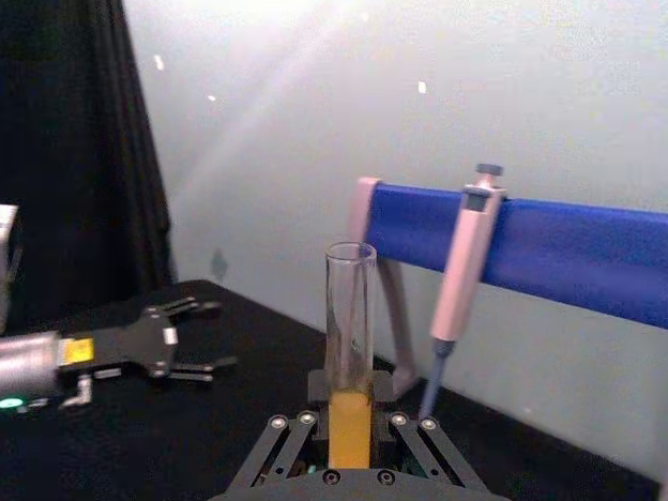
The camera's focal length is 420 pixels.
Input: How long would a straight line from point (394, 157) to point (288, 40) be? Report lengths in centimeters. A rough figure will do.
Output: 24 centimeters
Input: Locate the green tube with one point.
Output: not in the image
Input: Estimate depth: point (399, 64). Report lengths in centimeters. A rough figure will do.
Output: 48 centimeters
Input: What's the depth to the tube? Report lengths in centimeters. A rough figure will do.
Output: 13 centimeters
